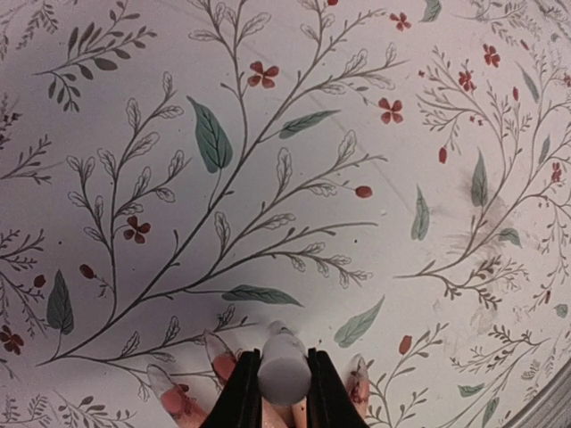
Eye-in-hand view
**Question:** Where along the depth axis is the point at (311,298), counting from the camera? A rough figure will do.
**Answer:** 13 centimeters from the camera.

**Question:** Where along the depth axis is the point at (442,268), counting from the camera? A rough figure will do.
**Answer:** 14 centimeters from the camera.

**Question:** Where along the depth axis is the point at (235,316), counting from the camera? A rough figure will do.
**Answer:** 13 centimeters from the camera.

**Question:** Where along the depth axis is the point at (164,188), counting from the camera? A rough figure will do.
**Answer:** 12 centimeters from the camera.

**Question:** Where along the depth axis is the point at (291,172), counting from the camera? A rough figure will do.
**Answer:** 13 centimeters from the camera.

